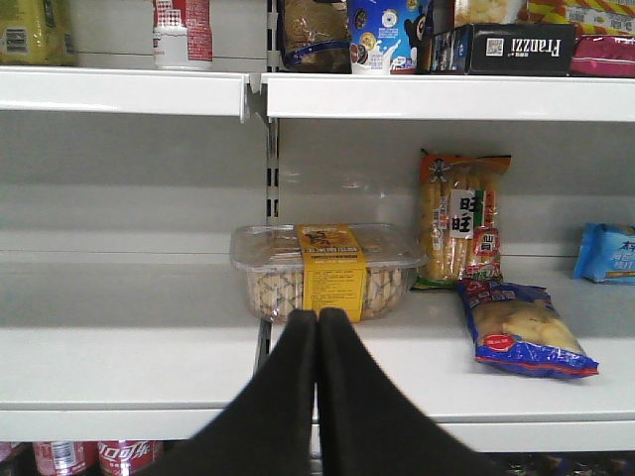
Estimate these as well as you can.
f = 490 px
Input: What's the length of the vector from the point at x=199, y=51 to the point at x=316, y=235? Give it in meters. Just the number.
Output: 0.280
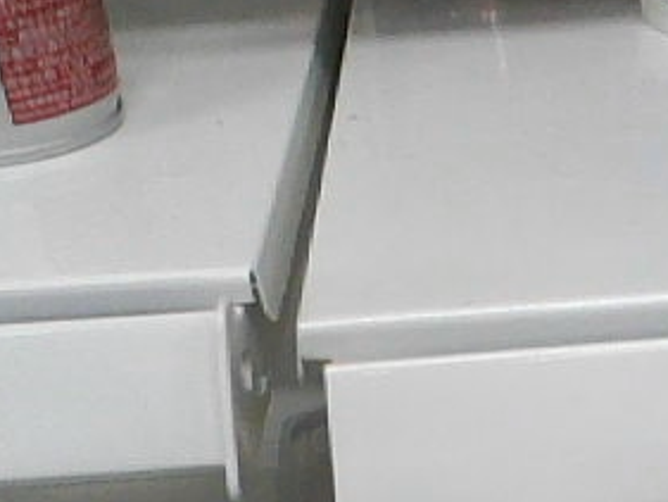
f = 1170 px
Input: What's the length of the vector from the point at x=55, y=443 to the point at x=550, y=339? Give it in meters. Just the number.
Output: 0.093
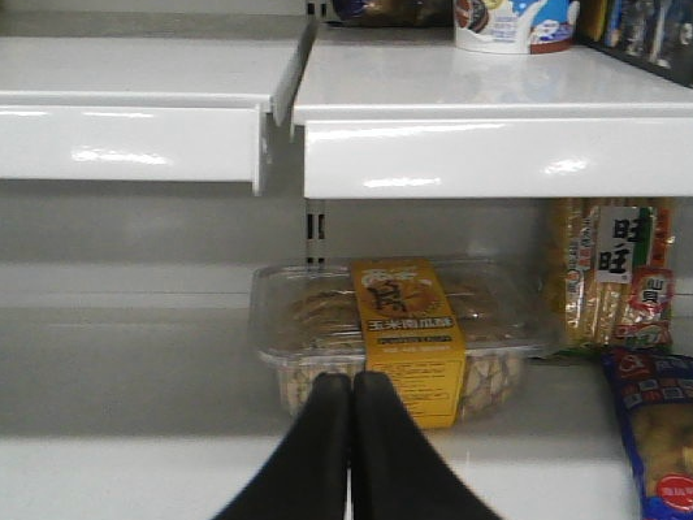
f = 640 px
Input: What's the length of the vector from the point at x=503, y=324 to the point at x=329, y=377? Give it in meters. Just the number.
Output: 0.403
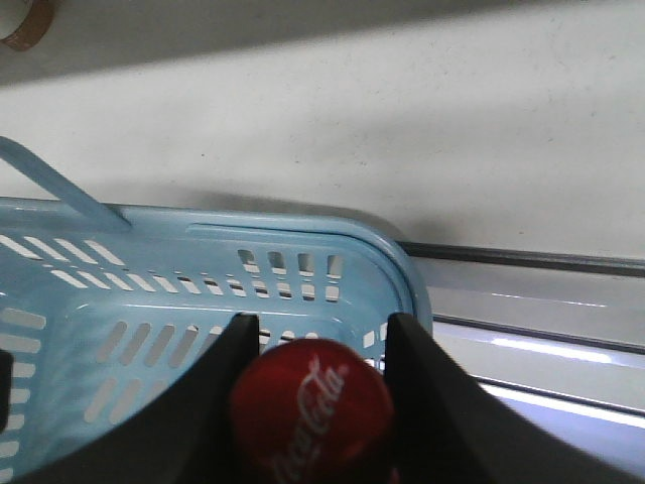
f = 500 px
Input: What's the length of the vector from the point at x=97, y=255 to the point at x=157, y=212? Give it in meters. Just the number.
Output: 0.087
